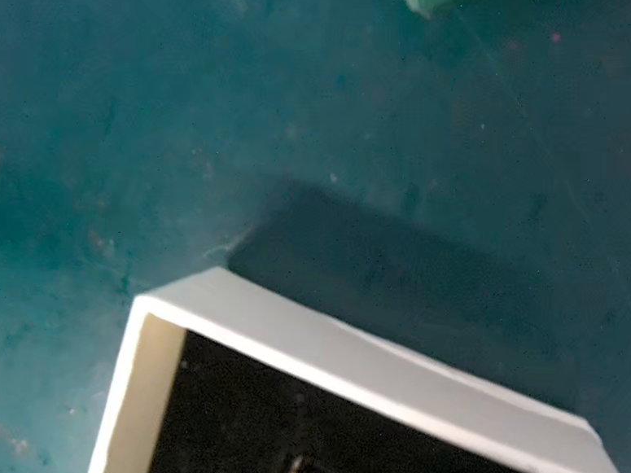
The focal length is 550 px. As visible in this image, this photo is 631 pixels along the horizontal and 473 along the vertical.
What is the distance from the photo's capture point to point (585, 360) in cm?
10.8

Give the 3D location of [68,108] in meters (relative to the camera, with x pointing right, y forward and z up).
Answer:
(-0.052, 0.132, 0.025)

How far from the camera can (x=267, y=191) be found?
0.123 meters

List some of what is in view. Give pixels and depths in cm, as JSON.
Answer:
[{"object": "open white square cardboard box", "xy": [378, 360], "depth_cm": 10.5}]

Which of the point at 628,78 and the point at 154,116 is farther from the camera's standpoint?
the point at 154,116

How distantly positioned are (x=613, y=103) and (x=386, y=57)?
47mm

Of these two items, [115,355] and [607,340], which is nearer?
[607,340]

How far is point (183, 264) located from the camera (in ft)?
0.420

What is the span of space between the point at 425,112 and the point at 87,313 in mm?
87

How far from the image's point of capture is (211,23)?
0.408 feet

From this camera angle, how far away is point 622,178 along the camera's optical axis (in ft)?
0.348

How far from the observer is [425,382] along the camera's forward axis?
0.101 meters

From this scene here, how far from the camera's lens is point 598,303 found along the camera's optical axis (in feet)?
0.353

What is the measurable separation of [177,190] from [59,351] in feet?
0.150

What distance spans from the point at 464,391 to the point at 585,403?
30 mm

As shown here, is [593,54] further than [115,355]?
No

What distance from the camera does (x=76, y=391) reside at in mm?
135

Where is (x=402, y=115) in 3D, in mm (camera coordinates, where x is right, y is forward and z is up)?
(19, 116, 23)
